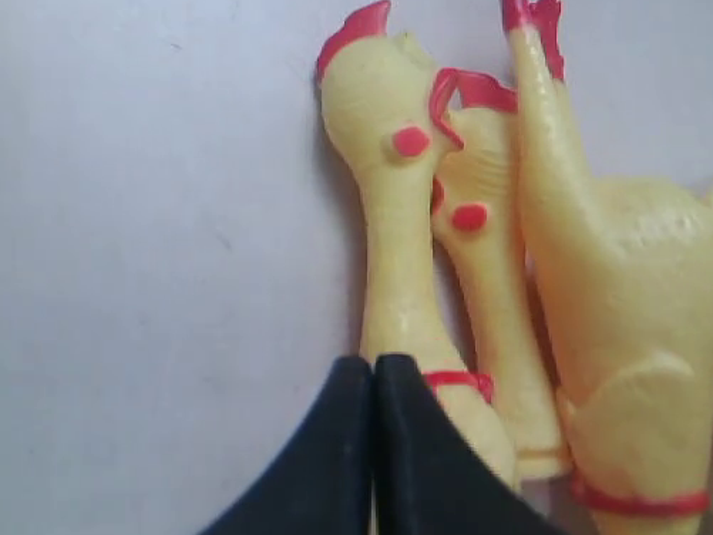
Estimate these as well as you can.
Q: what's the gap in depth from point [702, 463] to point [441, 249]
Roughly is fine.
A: 5 centimeters
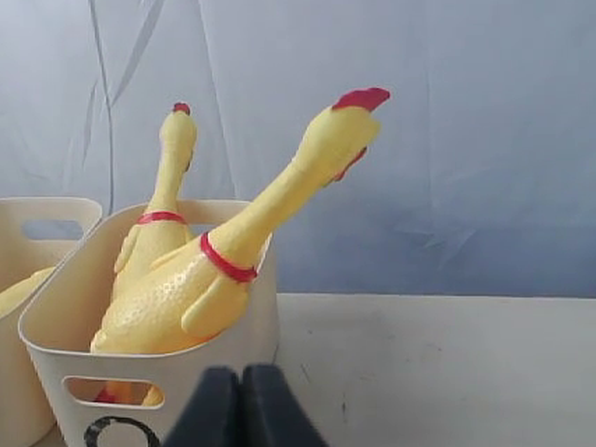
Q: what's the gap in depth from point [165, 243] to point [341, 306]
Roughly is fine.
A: 15 centimeters
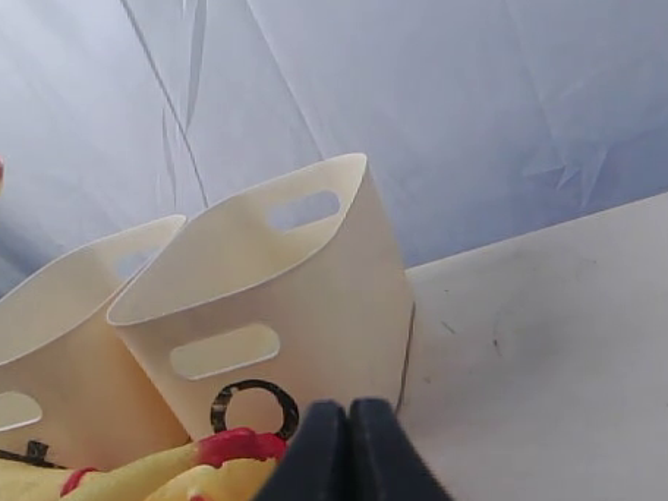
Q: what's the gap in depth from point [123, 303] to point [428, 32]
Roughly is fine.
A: 24 centimeters
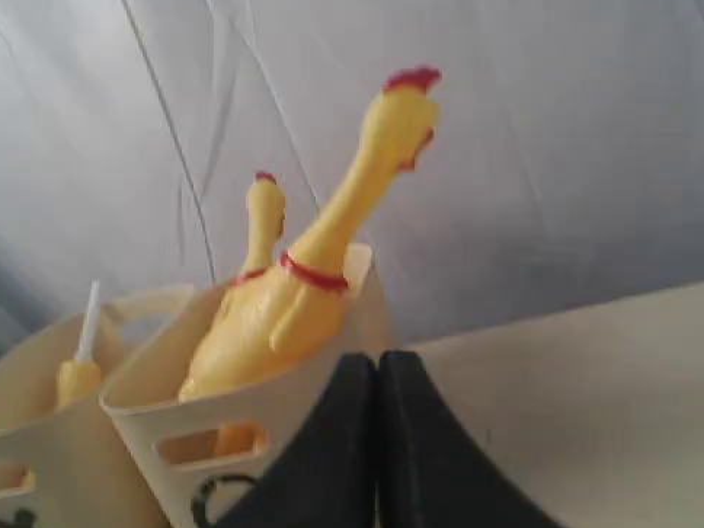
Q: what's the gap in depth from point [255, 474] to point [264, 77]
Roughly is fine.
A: 32 centimeters
